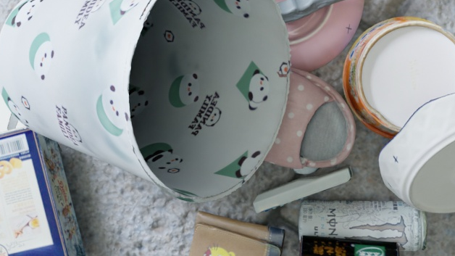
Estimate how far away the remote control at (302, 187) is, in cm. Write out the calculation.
Edges: (252, 205), (351, 171)
Physical size parallel to the image plane ≈ 12.6 cm
Size in the image = √((351 - 252)² + (205 - 171)²) = 105 px
Focal length ≈ 660 px
Depth = focal length × physical size / size in the image = 660 × 12.6 / 105 = 79.2 cm
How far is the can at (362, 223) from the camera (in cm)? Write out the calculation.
Edges: (299, 212), (426, 228)
Physical size parallel to the image plane ≈ 15.3 cm
Size in the image = √((426 - 299)² + (228 - 212)²) = 128 px
Depth = focal length × physical size / size in the image = 660 × 15.3 / 128 = 78.9 cm
